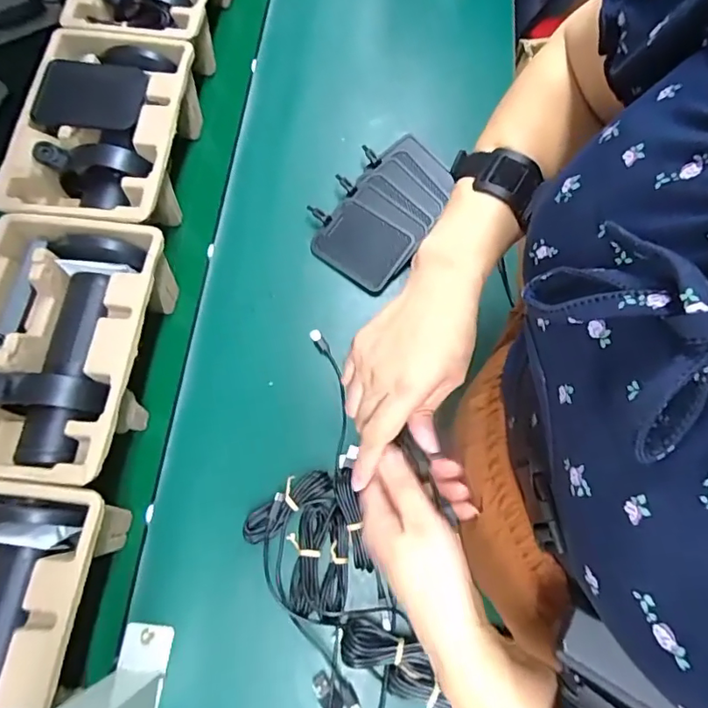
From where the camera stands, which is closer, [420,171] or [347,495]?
[347,495]

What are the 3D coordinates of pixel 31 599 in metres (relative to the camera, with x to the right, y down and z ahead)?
(-0.225, 0.171, 0.394)

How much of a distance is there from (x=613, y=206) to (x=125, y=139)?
50.1cm

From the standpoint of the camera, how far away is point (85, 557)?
406 millimetres

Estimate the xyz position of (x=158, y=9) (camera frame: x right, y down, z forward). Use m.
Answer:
(-0.221, -0.394, 0.578)

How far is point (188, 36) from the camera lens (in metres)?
0.56

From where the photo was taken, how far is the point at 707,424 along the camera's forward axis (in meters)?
0.16

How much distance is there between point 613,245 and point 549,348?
0.05 meters

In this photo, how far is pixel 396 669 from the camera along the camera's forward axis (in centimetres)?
45.7

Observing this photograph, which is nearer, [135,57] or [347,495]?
[347,495]

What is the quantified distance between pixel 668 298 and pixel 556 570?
8.32 inches

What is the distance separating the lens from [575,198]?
8.40 inches

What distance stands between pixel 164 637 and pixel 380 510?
0.878 feet

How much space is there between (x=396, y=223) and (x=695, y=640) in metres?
0.49

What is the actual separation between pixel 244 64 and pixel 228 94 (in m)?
0.06

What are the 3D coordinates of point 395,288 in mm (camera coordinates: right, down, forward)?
(48, -75, 577)

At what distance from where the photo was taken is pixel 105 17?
1.923ft

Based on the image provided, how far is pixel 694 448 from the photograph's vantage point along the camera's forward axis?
16.0 centimetres

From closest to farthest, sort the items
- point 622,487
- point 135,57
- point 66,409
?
1. point 622,487
2. point 66,409
3. point 135,57

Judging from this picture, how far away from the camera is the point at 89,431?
42.9cm

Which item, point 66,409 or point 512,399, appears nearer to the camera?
point 512,399

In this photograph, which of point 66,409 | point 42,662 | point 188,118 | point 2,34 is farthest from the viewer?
point 2,34

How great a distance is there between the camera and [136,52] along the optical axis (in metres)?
0.56
